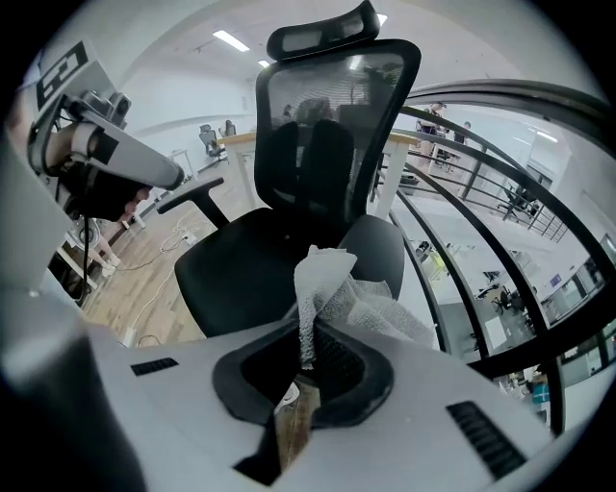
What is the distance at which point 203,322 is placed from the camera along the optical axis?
0.956ft

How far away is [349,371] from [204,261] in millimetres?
485

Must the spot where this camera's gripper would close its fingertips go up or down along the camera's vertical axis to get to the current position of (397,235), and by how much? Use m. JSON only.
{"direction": "up", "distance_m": 0.072}

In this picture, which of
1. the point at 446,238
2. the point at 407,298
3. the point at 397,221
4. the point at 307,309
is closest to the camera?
the point at 307,309

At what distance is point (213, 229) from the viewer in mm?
1275

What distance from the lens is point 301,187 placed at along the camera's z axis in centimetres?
43.7

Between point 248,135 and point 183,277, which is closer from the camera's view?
point 183,277

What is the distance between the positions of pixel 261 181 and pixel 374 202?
117.8 cm

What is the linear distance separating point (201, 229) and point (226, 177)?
177.5 cm

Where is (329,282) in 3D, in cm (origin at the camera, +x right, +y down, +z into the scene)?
(1.5, 2.8, 11.6)

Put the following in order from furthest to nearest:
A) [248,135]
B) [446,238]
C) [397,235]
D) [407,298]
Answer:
[446,238], [407,298], [248,135], [397,235]

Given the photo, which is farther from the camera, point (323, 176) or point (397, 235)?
point (323, 176)

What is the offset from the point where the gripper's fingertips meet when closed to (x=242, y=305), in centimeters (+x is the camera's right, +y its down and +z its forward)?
(-15.9, 8.3, 21.0)

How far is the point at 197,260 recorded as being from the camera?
39.5 centimetres

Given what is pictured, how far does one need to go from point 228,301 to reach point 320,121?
51.9 cm

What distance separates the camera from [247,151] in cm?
52.7

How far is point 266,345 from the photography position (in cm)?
6.5

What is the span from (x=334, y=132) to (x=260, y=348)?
1.406ft

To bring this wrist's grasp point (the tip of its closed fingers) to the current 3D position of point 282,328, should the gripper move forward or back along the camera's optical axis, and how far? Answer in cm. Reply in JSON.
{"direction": "back", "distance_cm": 2.1}

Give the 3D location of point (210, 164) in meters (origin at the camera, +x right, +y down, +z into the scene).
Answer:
(-2.858, -2.378, 3.292)

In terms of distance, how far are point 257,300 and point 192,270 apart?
0.25 m

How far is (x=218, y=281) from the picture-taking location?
355 mm

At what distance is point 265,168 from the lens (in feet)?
1.56

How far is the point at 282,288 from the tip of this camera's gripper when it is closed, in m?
0.26

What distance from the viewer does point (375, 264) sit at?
158 mm

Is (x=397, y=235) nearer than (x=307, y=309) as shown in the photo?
No

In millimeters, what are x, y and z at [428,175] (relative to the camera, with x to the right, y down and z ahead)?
(536, -334, 513)
